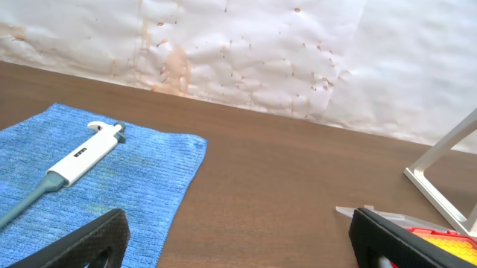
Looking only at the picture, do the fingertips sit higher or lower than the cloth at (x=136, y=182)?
In the picture, the fingertips appear lower than the cloth at (x=136, y=182).

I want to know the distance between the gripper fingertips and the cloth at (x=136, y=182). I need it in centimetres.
Distance is 26.9 centimetres.

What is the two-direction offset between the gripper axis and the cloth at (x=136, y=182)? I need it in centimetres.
It's 14.5 centimetres to the left and 13.0 centimetres down.

